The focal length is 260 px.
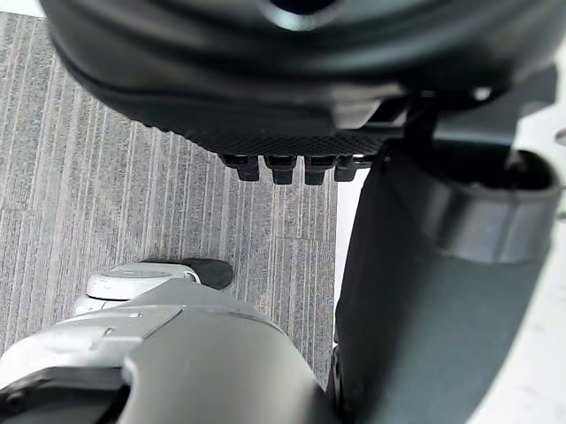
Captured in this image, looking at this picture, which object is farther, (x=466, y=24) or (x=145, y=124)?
(x=145, y=124)

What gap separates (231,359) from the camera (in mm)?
81

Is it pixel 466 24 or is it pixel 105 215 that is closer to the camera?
pixel 466 24

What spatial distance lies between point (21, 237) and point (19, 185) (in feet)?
0.335

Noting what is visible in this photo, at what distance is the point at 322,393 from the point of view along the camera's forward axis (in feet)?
0.279

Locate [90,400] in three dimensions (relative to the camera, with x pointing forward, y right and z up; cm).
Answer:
(6.6, -5.1, -4.5)

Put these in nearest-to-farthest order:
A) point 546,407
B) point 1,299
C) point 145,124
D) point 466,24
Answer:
1. point 466,24
2. point 145,124
3. point 546,407
4. point 1,299

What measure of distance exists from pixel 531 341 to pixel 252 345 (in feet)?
0.866

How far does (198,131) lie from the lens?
6.2 centimetres

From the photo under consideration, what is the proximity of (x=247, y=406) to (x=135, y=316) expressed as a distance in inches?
2.59

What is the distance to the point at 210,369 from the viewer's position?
73 mm

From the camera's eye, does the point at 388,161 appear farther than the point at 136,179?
No

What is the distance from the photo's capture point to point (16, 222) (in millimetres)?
510

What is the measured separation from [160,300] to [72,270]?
50.8cm

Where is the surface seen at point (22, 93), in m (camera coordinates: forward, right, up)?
(0.530, -0.560, 0.268)

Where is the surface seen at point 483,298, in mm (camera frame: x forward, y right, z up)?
(46, 33, -13)

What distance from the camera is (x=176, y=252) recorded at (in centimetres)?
58.1

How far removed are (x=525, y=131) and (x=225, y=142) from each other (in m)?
0.293

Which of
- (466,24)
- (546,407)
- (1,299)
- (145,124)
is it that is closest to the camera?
(466,24)

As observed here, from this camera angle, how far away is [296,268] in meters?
0.646

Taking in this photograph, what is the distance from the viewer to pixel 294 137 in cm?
6.5

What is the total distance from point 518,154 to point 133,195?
650 mm

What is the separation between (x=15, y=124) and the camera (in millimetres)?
523
